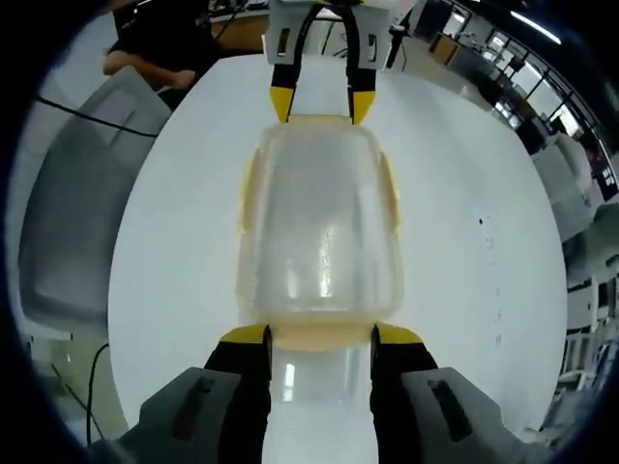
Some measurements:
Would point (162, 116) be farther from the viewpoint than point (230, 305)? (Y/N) Y
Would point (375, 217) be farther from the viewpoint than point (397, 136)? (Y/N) N
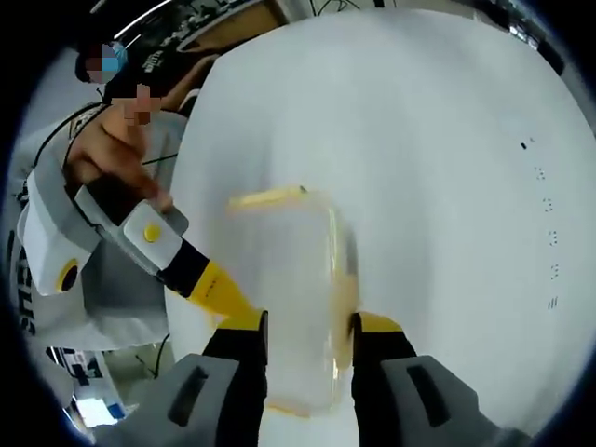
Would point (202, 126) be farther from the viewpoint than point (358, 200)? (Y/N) Y
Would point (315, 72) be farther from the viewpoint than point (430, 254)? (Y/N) Y
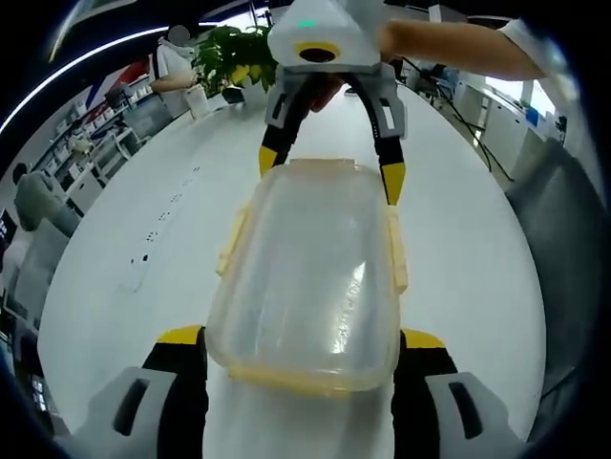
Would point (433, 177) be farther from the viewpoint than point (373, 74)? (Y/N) Y
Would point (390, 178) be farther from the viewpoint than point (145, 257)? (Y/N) N
